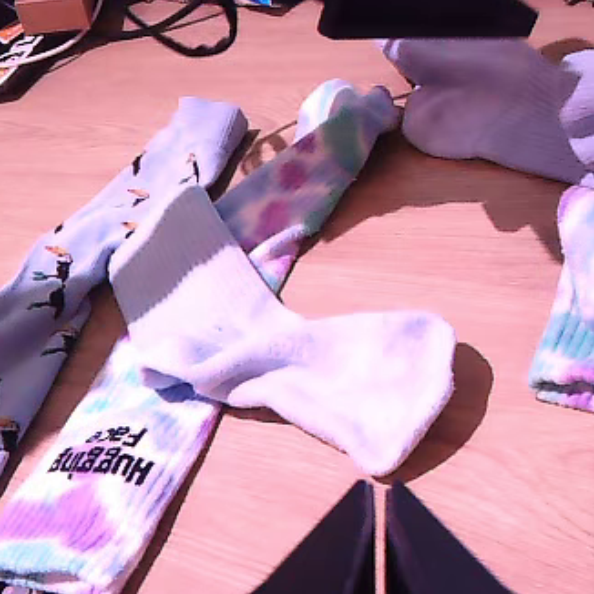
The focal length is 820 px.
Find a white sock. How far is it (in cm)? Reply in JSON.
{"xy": [283, 348], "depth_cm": 32.9}
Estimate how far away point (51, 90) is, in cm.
67.3
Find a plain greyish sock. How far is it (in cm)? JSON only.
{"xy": [491, 99], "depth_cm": 42.4}
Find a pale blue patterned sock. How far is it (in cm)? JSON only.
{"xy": [28, 348], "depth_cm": 41.1}
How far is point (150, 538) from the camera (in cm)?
31.6
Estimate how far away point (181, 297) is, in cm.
39.5
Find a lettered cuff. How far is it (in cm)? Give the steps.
Pixel: (108, 474)
Endpoints: (38, 588), (164, 391)
Apparent size = sqrt((164 - 38)^2 + (588 - 391)^2) = 234 px
Real size: about 9.3 cm
Distance from the camera = focal length * real size / apparent size = 820 * 9.3 / 234 = 32.6 cm
